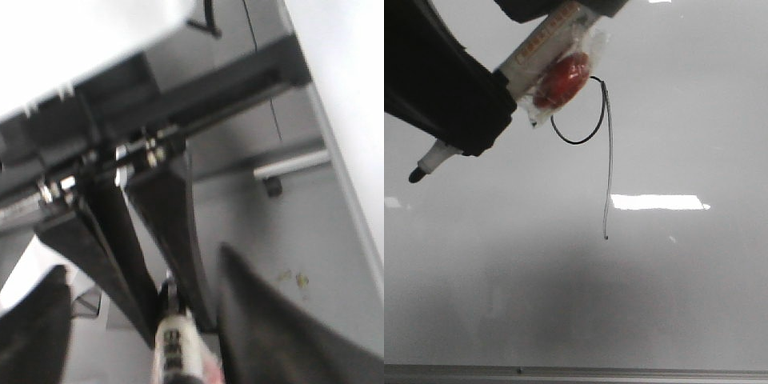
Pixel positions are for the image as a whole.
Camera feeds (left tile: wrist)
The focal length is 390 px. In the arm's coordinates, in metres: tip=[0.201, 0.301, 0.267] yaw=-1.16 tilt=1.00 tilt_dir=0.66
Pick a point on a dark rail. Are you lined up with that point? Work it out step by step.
Dark rail: at (206, 96)
Where the gripper would land if lowered vertically: (193, 327)
Error right in the image ~ 0.026 m
Error up in the image ~ 0.061 m
Image right, in the arm's axes = (cos(yaw), sin(yaw)) = (cos(-1.16), sin(-1.16)) = (0.399, -0.917)
Image up, in the arm's axes = (-sin(yaw), cos(yaw)) = (0.917, 0.399)
Move = error right * image right + error up * image up = 0.026 * (0.399, -0.917) + 0.061 * (0.917, 0.399) = (0.066, 0.000) m
Goal = tip + move = (0.201, 0.301) + (0.066, 0.000) = (0.267, 0.301) m
Length of the move = sqrt(0.066**2 + 0.000**2) = 0.066 m
Lined up (within 0.02 m)? 0.066 >= 0.02, so no
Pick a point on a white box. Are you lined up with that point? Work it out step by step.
White box: at (23, 56)
Where the gripper would land if lowered vertically: (193, 327)
Error right in the image ~ -0.013 m
Error up in the image ~ 0.048 m
Image right, in the arm's axes = (cos(yaw), sin(yaw)) = (cos(-1.16), sin(-1.16)) = (0.399, -0.917)
Image up, in the arm's axes = (-sin(yaw), cos(yaw)) = (0.917, 0.399)
Move = error right * image right + error up * image up = -0.013 * (0.399, -0.917) + 0.048 * (0.917, 0.399) = (0.039, 0.031) m
Goal = tip + move = (0.201, 0.301) + (0.039, 0.031) = (0.240, 0.332) m
Length of the move = sqrt(0.039**2 + 0.031**2) = 0.050 m
Lined up (within 0.02 m)? 0.050 >= 0.02, so no
